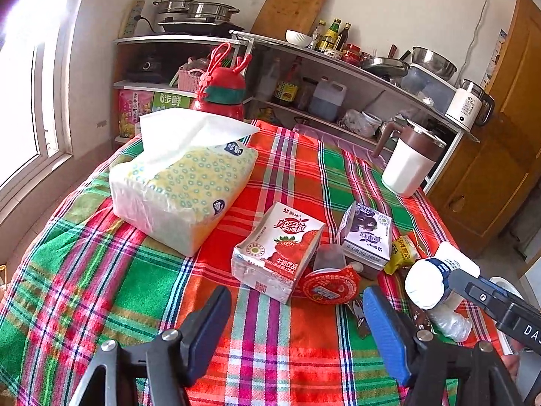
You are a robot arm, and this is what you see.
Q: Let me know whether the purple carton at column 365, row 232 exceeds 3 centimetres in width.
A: yes
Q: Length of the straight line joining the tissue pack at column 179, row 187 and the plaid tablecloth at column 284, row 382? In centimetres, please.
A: approximately 16.1 centimetres
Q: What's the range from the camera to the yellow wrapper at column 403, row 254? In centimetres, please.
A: approximately 23.7 centimetres
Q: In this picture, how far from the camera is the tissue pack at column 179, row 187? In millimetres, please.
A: approximately 162 millimetres
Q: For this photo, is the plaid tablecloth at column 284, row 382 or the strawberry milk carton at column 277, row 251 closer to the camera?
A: the plaid tablecloth
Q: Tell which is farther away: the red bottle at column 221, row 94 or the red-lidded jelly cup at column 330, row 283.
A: the red bottle
